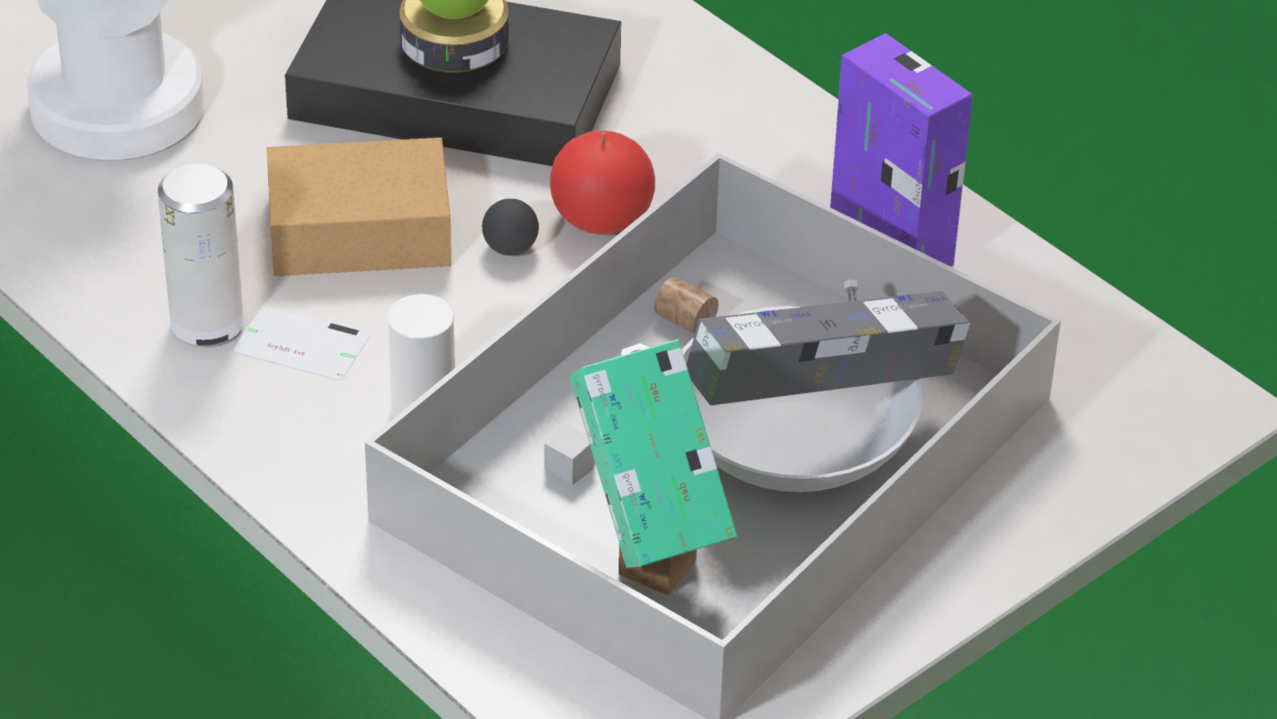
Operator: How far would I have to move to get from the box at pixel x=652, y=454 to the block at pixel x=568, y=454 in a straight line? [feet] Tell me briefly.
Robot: Close to 0.5 ft.
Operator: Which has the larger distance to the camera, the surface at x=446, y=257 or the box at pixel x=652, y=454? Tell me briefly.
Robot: That would be the surface at x=446, y=257.
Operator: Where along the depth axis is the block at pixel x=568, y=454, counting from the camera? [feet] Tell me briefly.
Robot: 7.6 ft.
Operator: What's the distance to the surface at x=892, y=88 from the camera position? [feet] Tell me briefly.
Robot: The camera is 7.9 ft from the surface at x=892, y=88.
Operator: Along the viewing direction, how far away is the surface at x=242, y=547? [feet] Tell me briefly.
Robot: It's about 11.3 ft away.
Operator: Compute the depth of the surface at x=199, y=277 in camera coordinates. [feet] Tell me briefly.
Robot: It's roughly 7.8 ft from the lens.
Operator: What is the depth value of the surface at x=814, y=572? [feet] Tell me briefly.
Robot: 7.2 ft.
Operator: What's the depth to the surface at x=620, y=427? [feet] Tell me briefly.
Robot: Close to 7.1 ft.
